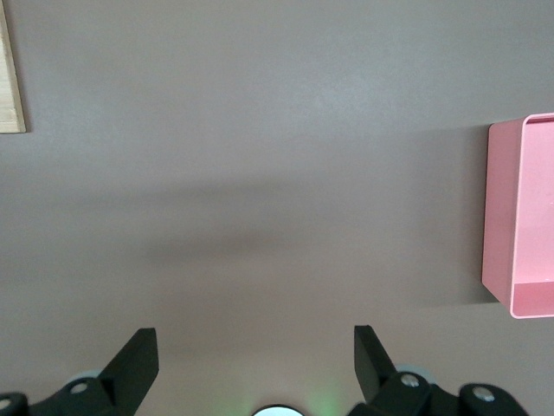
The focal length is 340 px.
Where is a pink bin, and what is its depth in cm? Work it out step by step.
Pixel: (530, 214)
Opposite edges: (518, 120), (518, 317)
Apparent size = 317 - 120 = 197 px
True size ≈ 31.4 cm
Distance = focal length × true size / apparent size = 340 × 31.4 / 197 = 54.2 cm
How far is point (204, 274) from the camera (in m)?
0.65
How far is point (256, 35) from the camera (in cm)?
55.1
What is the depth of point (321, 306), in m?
0.66
